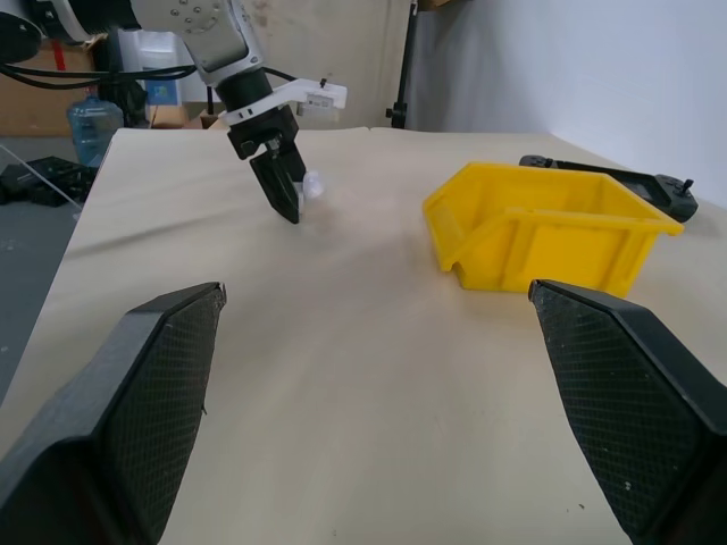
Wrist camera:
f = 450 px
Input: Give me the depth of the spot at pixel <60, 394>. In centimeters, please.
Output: 6.0 cm.
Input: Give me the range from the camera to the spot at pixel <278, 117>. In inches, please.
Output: Around 15.5 in.
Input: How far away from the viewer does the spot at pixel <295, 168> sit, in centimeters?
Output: The depth is 42.2 cm.
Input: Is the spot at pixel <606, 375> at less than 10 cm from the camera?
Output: Yes.
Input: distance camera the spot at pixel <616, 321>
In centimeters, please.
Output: Approximately 7.2 cm.
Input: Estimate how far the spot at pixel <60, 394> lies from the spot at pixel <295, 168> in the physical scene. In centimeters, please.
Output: It's about 38.0 cm.
